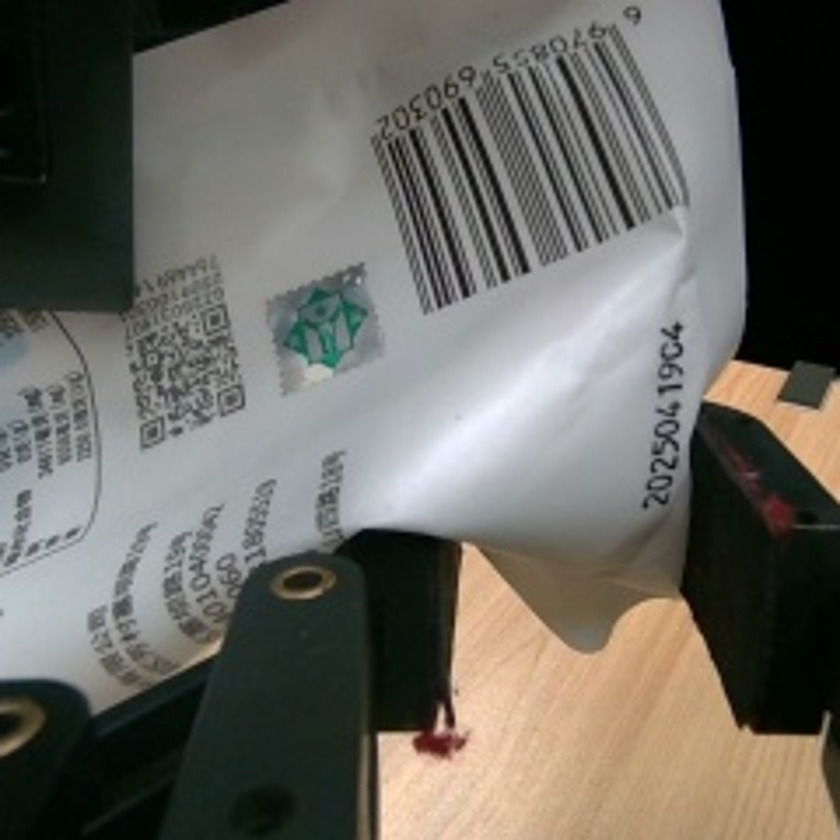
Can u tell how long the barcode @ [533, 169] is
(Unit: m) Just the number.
0.028

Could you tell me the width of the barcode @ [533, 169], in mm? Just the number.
19

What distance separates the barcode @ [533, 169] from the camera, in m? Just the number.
0.076

